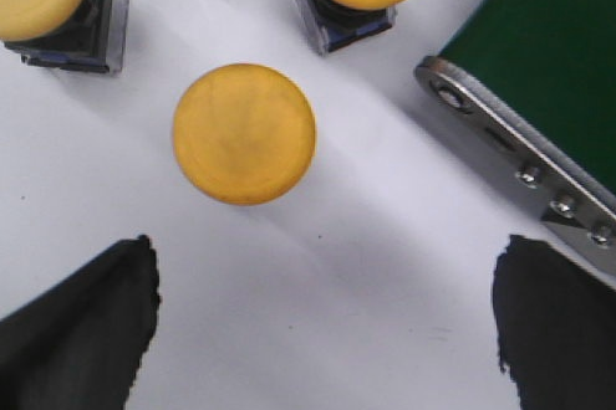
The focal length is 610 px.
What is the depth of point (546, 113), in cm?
17.4
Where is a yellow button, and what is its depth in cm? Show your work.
Location: (244, 132)
Endpoints: (172, 134), (316, 134)
Size in the image = 316 - 172 = 144 px
Physical size ≈ 3.8 cm
Distance = focal length * physical size / size in the image = 610 * 3.8 / 144 = 16.1 cm
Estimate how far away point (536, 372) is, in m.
0.104
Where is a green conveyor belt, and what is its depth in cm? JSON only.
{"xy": [602, 31], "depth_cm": 17.8}
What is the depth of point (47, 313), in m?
0.085
